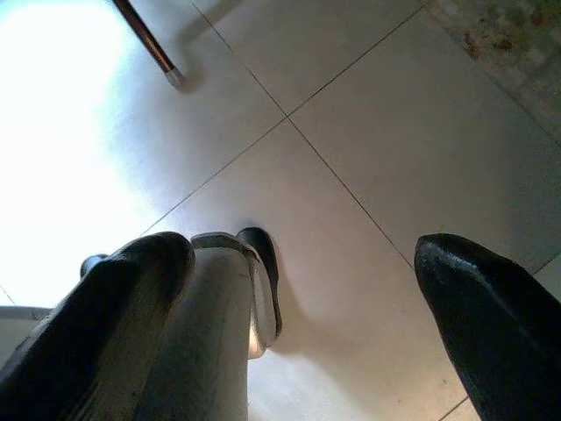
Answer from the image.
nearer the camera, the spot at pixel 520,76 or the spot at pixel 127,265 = spot at pixel 127,265
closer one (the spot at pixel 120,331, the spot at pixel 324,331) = spot at pixel 120,331
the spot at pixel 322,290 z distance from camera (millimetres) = 631
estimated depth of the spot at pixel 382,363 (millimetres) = 631
